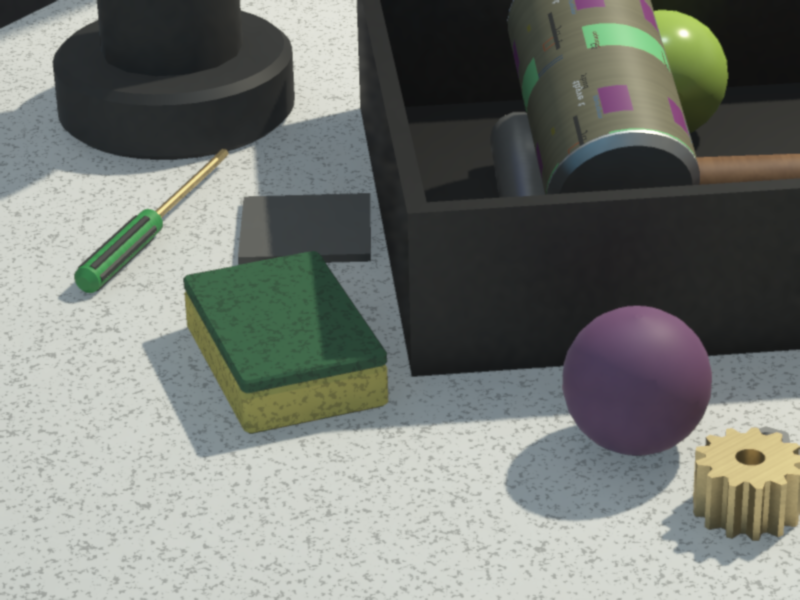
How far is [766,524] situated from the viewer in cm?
82.7

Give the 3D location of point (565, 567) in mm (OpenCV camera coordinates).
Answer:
(59, 95, 814)

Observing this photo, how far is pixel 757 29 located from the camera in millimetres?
1144

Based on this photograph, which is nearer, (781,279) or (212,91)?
(781,279)

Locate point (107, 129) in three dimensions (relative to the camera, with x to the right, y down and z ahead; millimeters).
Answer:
(-141, -82, 1102)

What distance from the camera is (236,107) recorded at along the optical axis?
1100 millimetres

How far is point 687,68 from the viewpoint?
3.507 ft

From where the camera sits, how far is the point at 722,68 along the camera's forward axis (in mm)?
1083

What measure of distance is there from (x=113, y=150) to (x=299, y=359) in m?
0.254

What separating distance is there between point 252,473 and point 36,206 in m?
0.252

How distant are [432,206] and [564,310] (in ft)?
0.234

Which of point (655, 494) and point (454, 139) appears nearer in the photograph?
point (655, 494)

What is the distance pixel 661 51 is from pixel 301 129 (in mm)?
211

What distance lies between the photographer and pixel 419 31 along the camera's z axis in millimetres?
1127

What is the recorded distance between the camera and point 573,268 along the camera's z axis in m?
0.911

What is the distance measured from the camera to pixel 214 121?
1.098 metres

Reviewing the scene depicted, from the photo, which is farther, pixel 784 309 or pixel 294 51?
pixel 294 51
